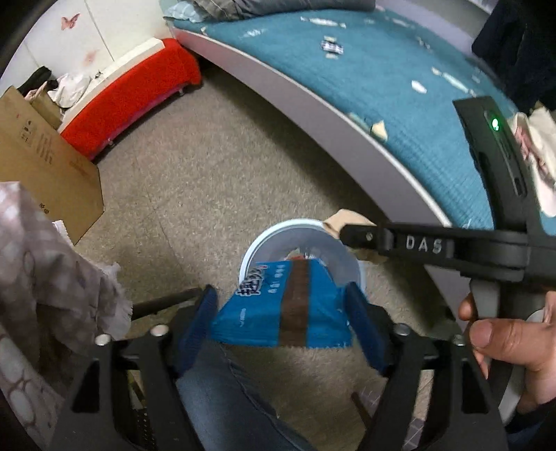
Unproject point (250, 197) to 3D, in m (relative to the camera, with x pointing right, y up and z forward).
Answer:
(-0.106, 0.123, 0.748)

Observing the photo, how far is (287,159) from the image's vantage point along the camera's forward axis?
78.6 centimetres

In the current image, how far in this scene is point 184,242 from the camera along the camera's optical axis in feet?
2.330

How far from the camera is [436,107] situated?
32.1 centimetres

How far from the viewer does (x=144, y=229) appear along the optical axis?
733mm

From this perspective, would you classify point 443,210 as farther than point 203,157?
No

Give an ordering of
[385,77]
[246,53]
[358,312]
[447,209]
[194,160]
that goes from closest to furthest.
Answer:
[358,312] < [447,209] < [385,77] < [246,53] < [194,160]

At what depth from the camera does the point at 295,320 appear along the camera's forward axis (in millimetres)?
96

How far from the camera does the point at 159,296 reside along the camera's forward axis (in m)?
0.657

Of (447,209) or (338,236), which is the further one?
(447,209)

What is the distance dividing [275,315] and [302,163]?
0.747m

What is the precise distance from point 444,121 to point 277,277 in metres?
0.471

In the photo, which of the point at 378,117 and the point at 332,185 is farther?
the point at 332,185

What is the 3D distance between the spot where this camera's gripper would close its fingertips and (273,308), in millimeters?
31

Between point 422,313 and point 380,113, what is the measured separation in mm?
666

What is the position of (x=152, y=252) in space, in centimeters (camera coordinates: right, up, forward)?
(-48.1, -7.6, 70.4)

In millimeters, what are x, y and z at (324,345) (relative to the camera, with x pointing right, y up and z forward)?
(21, -54, 90)

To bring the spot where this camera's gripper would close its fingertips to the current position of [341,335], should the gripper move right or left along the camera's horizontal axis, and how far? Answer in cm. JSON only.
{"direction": "right", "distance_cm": 3.0}

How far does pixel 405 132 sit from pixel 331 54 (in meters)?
0.297

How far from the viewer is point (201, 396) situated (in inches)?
6.14

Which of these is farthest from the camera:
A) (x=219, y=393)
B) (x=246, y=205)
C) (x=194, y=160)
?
(x=194, y=160)

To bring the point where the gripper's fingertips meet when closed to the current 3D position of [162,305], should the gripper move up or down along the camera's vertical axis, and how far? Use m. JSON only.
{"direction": "down", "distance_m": 0.123}

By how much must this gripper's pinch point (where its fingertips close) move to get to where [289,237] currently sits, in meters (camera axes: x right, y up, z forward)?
(0.022, 0.022, 0.369)

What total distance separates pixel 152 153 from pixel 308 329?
3.492 ft

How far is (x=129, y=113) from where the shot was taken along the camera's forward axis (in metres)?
0.788

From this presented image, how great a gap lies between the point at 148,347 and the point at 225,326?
1.68 inches

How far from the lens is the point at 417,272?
0.640 metres
